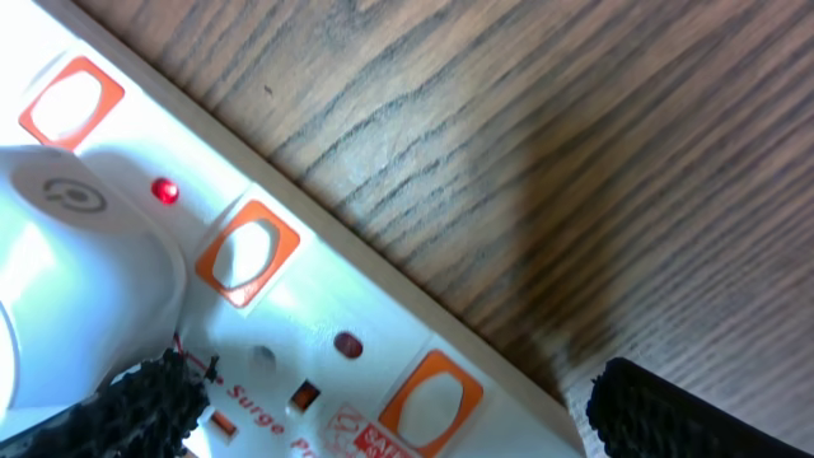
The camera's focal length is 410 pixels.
Counting only the direction the gripper points, the small red light located at 165,188 is ahead of the jaw tips by 1.6 centimetres.
With respect to the gripper tips, the lateral displacement of the small red light located at 165,188 is 5.4 centimetres left.
Seen from the hand camera, aiming at the small red light located at 165,188 calls for a shift up.
